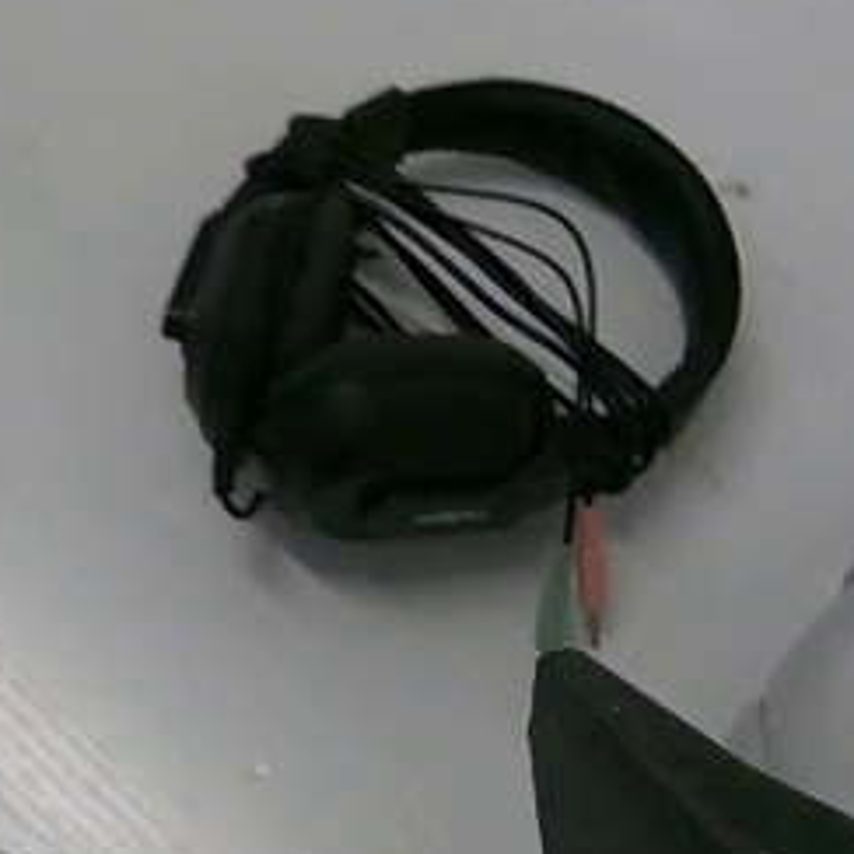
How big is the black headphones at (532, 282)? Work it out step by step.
Real span ≈ 18.2 cm
Edge pixels: (188, 384), (725, 225)
Span in the image = √((725 − 188)² + (384 − 225)²) = 560 px
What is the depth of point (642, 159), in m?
0.461
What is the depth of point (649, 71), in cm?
52.1
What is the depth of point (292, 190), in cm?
44.9
